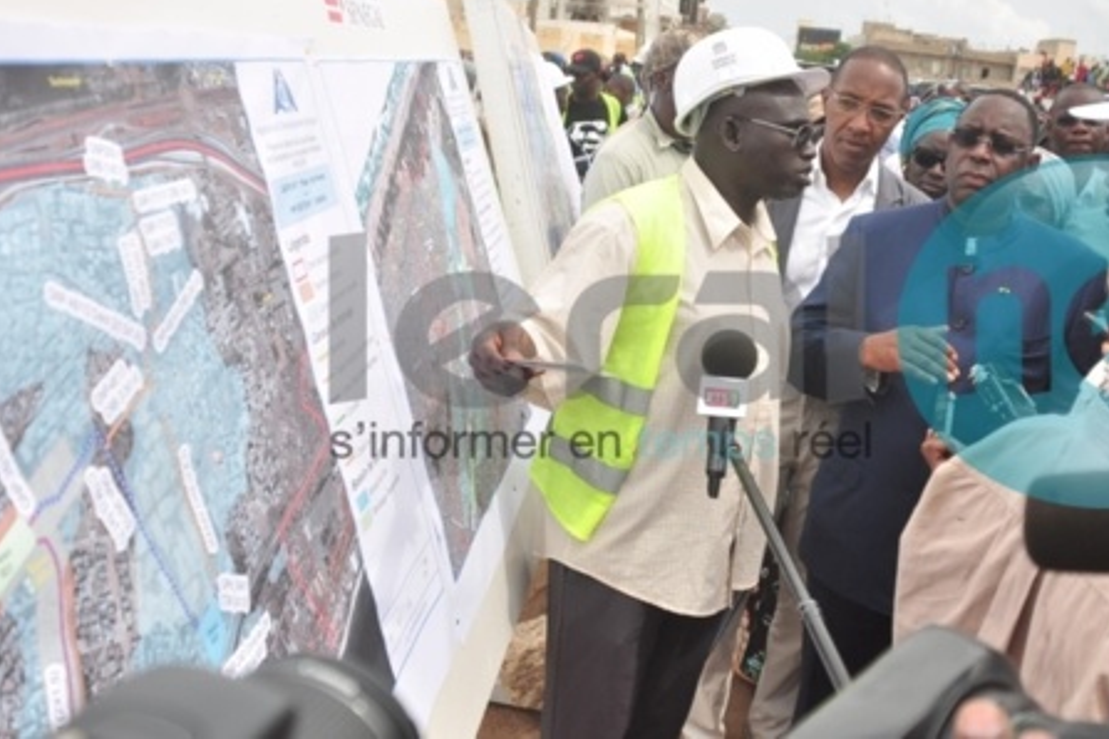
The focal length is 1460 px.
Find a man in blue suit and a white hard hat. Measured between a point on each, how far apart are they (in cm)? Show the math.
Man in blue suit: pixel (931, 360), depth ≈ 205.8 cm
White hard hat: pixel (735, 70), depth ≈ 210.7 cm
Gap in the image plane ≈ 49.8 cm
Depth gap = 210.7 - 205.8 = 4.9 cm
Straight-line distance = sqrt(gap in the image plane^2 + depth gap^2) = sqrt(49.8^2 + 4.9^2) = 50.0 cm
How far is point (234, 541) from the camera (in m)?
1.384
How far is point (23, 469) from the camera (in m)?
1.183
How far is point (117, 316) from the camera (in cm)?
127.3
